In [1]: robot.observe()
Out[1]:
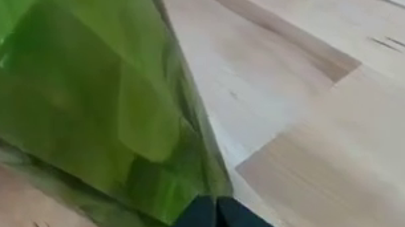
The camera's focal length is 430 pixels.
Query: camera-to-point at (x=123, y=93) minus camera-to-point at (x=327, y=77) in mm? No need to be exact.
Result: -115 millimetres
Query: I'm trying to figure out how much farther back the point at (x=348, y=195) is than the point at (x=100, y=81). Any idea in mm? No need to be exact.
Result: 73 millimetres
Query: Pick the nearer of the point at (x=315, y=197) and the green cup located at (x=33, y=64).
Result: the green cup located at (x=33, y=64)
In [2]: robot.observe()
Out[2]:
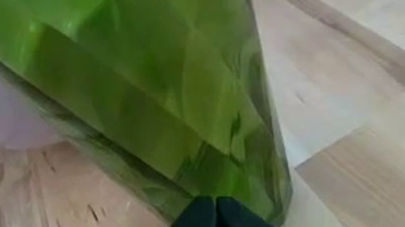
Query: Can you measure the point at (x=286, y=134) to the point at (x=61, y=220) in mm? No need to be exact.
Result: 136 millimetres
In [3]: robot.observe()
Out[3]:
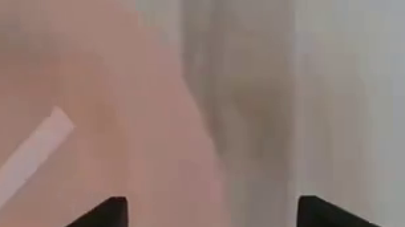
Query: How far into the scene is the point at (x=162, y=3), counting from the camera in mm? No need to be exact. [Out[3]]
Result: 175 millimetres
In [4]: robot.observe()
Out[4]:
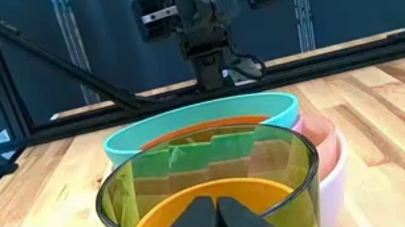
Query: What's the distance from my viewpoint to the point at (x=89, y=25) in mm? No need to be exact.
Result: 1613 millimetres
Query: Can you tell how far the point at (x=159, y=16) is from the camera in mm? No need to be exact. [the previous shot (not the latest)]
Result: 176 millimetres
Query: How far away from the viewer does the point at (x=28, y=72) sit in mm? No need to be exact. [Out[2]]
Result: 100 millimetres
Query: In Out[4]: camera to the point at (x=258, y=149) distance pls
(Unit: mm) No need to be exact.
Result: 180 millimetres
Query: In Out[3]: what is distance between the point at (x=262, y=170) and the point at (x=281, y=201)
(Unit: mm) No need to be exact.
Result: 16 millimetres
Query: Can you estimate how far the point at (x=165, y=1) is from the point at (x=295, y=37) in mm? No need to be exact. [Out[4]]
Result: 1041 millimetres
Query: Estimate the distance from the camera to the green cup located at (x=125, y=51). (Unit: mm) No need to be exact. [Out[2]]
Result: 106 millimetres
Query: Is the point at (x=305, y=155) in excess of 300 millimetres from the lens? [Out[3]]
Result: nope
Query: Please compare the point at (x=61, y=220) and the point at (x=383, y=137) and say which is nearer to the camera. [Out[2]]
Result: the point at (x=383, y=137)
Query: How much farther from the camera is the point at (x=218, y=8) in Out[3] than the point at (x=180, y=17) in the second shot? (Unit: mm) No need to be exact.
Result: 65 millimetres
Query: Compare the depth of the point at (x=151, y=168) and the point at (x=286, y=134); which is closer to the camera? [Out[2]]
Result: the point at (x=151, y=168)
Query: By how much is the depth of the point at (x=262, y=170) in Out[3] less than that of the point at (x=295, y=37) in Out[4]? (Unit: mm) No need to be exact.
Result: 1356 millimetres
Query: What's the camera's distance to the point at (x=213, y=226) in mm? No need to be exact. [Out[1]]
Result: 86 millimetres
